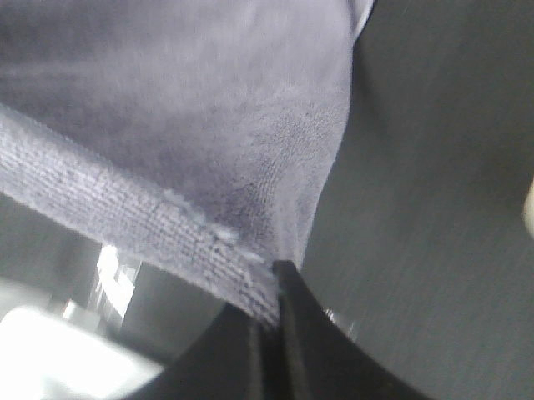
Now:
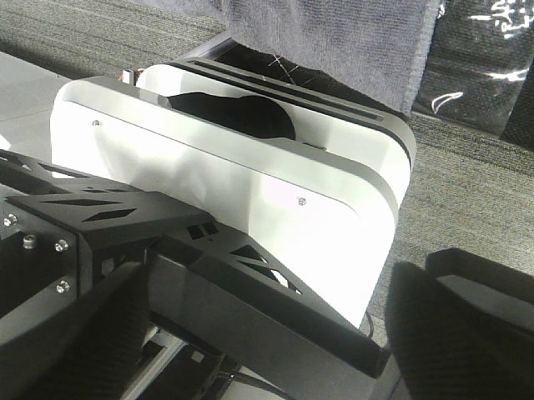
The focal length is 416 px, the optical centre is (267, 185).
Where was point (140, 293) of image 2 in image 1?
on the gripper
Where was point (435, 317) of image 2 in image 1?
on the gripper
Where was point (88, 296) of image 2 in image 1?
on the gripper
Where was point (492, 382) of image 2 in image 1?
on the gripper
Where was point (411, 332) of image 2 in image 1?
on the gripper
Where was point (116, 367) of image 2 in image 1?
on the gripper
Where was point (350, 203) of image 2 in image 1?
out of view
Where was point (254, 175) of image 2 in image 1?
out of view
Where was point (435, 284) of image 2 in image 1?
on the gripper
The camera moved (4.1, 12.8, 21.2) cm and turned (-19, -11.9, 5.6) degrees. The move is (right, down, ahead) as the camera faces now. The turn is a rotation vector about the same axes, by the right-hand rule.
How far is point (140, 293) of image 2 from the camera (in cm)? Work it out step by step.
In image 1: it moves with the camera, so can't triangulate
Depth ~ 11.1 cm
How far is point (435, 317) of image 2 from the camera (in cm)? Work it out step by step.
In image 1: it moves with the camera, so can't triangulate
Depth ~ 9.2 cm
